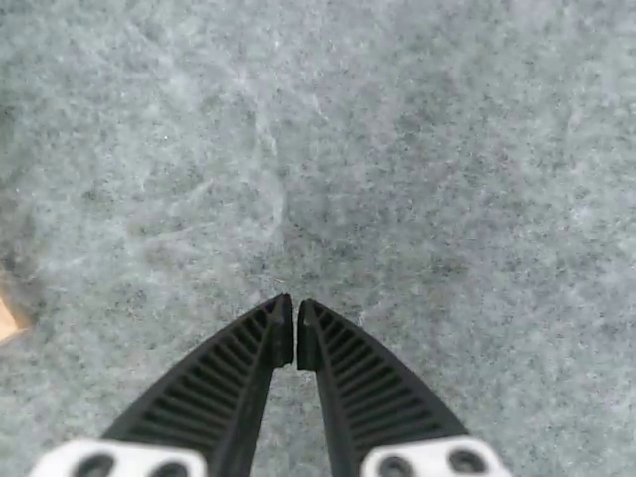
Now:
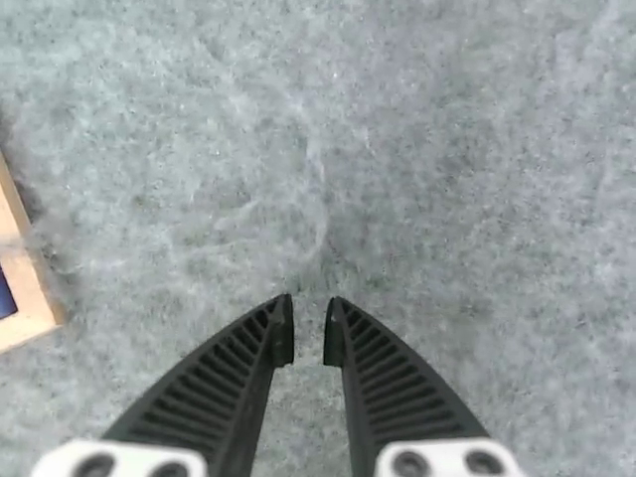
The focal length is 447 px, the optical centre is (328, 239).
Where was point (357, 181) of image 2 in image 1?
[312, 151]
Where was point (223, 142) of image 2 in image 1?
[169, 126]
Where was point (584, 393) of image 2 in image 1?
[570, 342]
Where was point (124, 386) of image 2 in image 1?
[98, 383]
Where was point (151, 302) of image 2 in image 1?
[115, 297]
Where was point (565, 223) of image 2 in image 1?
[536, 169]
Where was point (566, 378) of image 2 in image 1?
[550, 328]
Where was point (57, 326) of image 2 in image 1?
[21, 330]
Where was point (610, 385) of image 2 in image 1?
[597, 331]
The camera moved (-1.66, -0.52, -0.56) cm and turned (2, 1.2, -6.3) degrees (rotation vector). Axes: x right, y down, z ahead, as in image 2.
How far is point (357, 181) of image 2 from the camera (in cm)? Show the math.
Same point in image 1: (312, 151)
Lens distortion: small
Without the rotation = (312, 151) rotated by (-2, -1.2, 6.3) degrees = (312, 165)
Shift in x = 312 - 357 = -45 px
Pixels from centre = 312 - 328 = -16 px
Depth = (focal length · move right - pixels from centre · move ahead) / shift = (447 · (-1.66) - (-16) · (-0.56)) / (-45) = (-742.02 - 8.96) / (-45) = -750.98 / (-45) = 16.7 cm
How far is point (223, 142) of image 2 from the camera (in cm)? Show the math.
Same point in image 1: (169, 126)
Lens distortion: small
Without the rotation = (169, 126) rotated by (-2, -1.2, 6.3) degrees = (172, 124)
Shift in x = 172 - 223 = -51 px
Pixels from centre = 172 - 328 = -156 px
Depth = (focal length · move right - pixels from centre · move ahead) / shift = (447 · (-1.66) - (-156) · (-0.56)) / (-51) = (-742.02 - 87.36) / (-51) = -829.38 / (-51) = 16.3 cm
